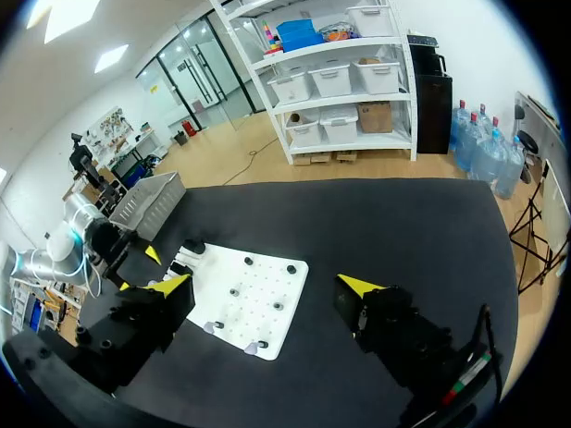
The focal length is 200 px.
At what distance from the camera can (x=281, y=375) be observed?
0.19 metres

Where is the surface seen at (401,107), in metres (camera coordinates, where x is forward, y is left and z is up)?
(1.447, -1.144, 1.014)

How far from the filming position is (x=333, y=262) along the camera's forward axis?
28.3 cm

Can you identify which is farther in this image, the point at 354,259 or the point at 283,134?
the point at 283,134

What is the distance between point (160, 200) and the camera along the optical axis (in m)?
0.50

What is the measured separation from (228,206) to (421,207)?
1.367 feet

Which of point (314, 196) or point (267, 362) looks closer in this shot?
point (267, 362)

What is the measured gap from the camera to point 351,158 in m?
1.56

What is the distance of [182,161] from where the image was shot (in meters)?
3.02

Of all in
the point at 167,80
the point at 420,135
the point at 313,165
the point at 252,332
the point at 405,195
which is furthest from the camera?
the point at 167,80

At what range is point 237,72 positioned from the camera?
2.74 metres

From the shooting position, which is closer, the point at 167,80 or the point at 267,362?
the point at 267,362

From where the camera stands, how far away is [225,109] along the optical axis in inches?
122.87

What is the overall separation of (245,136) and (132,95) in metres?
3.43

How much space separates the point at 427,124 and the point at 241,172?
1.89 m

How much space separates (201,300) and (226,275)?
6.7 centimetres

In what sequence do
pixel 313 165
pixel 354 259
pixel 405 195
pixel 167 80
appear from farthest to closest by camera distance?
1. pixel 167 80
2. pixel 313 165
3. pixel 405 195
4. pixel 354 259

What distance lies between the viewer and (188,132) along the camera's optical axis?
3.86 metres

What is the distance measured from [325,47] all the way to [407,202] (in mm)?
1219

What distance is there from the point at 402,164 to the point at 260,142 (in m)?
1.71

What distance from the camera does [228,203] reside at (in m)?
0.47

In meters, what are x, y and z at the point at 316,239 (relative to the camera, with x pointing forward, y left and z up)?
(0.319, -0.052, -0.043)

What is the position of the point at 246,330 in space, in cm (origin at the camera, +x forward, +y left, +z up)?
(24.6, 5.4, -17.1)
